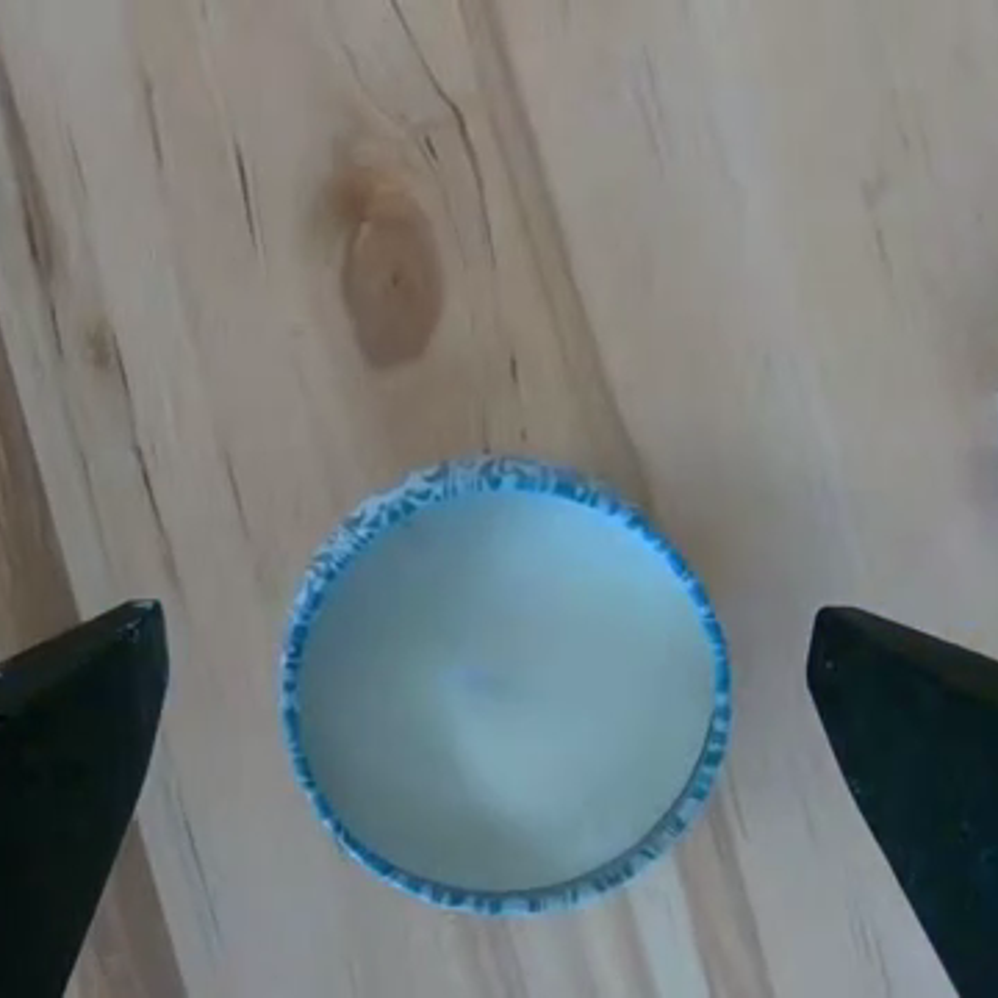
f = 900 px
The estimated depth of the patterned tealight cup at 505,677 from the camera is 126 mm.
For the patterned tealight cup at 505,677, the width is 62 mm.
